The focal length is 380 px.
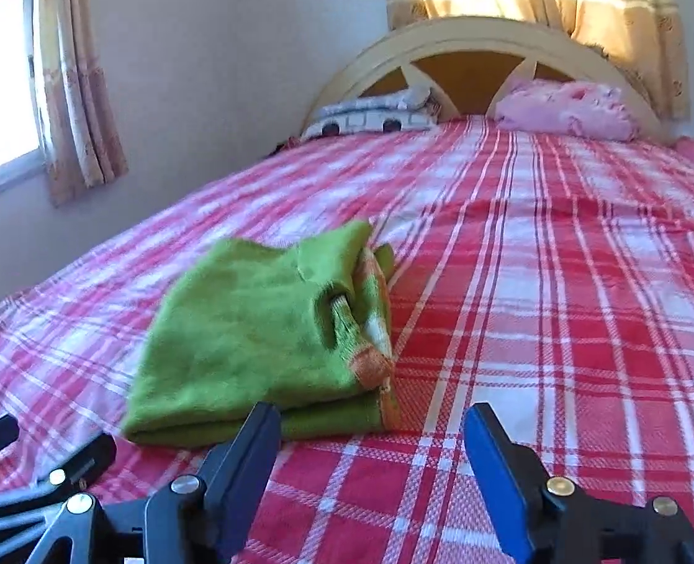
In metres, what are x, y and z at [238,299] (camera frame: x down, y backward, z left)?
(0.015, -0.329, 0.096)

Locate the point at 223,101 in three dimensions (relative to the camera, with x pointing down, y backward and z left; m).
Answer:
(-1.074, -2.012, 0.739)

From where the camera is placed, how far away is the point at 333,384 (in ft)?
0.718

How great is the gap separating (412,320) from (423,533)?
180 millimetres

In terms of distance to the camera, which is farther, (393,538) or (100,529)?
(393,538)

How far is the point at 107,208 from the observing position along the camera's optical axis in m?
1.436

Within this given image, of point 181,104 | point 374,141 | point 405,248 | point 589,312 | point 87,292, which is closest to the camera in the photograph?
point 589,312

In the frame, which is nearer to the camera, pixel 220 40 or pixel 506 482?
pixel 506 482

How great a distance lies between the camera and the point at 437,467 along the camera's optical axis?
181 mm

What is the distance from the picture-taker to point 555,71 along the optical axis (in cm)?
141.3

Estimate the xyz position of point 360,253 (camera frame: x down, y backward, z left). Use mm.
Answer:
(-27, -367, -13)

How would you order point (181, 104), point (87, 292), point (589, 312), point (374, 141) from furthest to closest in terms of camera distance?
point (181, 104), point (374, 141), point (87, 292), point (589, 312)

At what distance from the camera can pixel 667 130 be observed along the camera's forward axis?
1.274 metres

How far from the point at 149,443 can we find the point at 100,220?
1.558 metres

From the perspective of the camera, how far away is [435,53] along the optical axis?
1.611 m

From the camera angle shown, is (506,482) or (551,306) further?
(551,306)

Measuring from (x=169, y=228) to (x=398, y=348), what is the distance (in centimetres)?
65.3

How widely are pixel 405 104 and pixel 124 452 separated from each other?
5.455 feet

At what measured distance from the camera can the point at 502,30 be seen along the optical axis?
1.418m

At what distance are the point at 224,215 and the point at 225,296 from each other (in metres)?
0.447

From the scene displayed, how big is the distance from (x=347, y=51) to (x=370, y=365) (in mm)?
2021

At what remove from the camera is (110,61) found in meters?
1.309

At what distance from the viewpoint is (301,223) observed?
593 millimetres
